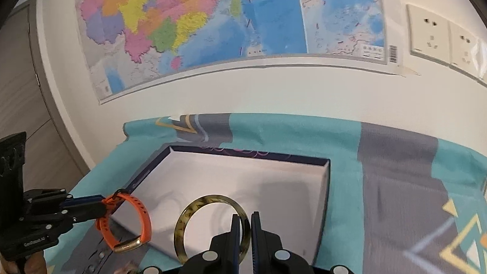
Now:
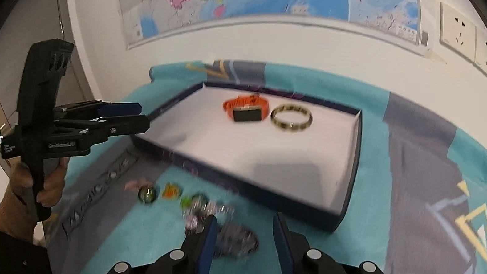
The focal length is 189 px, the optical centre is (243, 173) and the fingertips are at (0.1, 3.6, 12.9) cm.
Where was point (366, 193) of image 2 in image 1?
[336, 256]
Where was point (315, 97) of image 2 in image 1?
[280, 153]
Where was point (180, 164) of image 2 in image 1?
[158, 246]
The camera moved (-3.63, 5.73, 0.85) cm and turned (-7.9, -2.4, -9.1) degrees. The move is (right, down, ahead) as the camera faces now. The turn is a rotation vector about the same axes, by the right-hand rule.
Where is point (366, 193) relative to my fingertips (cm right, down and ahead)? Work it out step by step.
Same point in image 1: (336, 256)
Lens distortion: too large to triangulate
Depth by eye ~ 16.6 cm
Right of the camera ~ 12.8 cm
Down from the camera ~ 2.1 cm
From the fingertips = (right, down, depth) - fingertips = (12.8, 2.1, 16.6) - (0.1, 3.6, 12.9) = (12.7, -1.5, 3.7) cm
If I closed now, would that point be between the fingertips? no
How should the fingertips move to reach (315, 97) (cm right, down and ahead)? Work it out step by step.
Same point in image 1: (280, 153)
Lens distortion: too large to triangulate
Depth by eye ~ 25.2 cm
Right of the camera ~ 10.7 cm
Down from the camera ~ -11.3 cm
From the fingertips = (right, down, depth) - fingertips = (10.7, -11.3, 25.2) - (0.1, 3.6, 12.9) = (10.6, -14.9, 12.3) cm
If I closed now, would that point be between the fingertips? no
